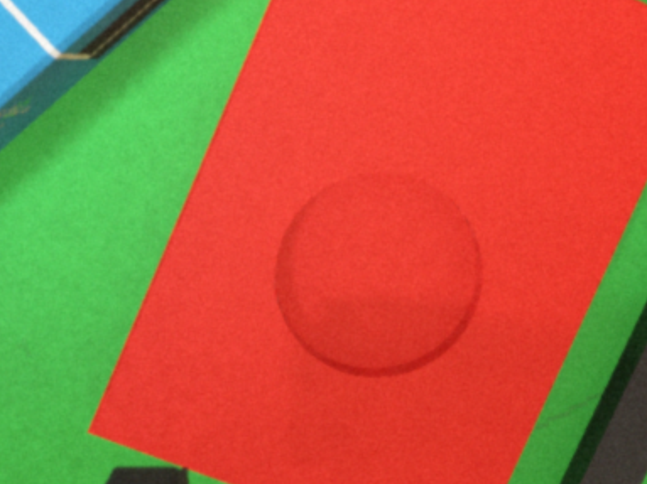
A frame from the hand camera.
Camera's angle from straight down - 12 deg
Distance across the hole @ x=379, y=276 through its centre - 30 millimetres
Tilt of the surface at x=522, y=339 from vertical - 90 deg
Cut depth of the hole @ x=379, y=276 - 4 millimetres
